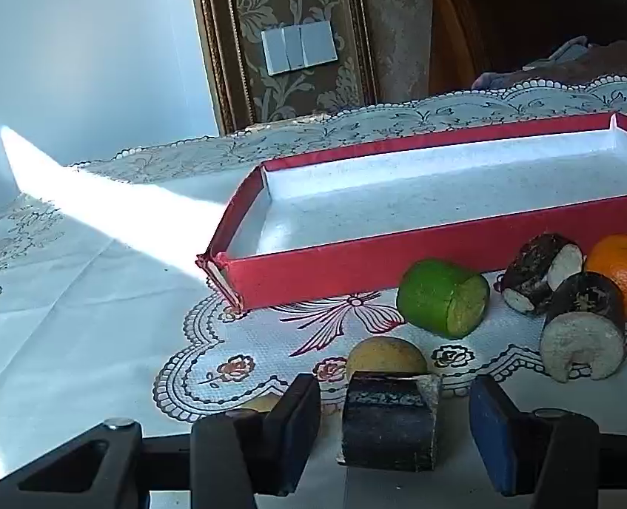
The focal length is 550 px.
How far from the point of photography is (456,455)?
17.5 centimetres

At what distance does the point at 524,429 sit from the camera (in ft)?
0.319

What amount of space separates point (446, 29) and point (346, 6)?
0.998 feet

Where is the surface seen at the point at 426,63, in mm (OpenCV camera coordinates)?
(283, -497, 1356)

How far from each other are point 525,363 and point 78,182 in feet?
2.136

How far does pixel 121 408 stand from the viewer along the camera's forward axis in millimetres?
235

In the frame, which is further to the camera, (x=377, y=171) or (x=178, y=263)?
(x=377, y=171)

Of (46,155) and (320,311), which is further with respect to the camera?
(46,155)

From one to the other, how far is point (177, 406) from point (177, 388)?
0.58 inches

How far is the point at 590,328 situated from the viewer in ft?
0.603

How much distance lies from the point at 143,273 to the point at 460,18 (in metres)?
1.144

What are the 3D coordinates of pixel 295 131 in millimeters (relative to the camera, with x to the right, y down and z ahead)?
(-25, -158, 701)

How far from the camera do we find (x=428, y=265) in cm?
24.3

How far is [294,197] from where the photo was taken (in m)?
0.449

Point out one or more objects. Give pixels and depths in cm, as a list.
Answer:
- red tray (475,247): 27.1 cm

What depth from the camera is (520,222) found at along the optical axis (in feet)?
0.861

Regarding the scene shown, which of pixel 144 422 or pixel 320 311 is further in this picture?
pixel 320 311

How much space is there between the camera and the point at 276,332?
0.273 metres
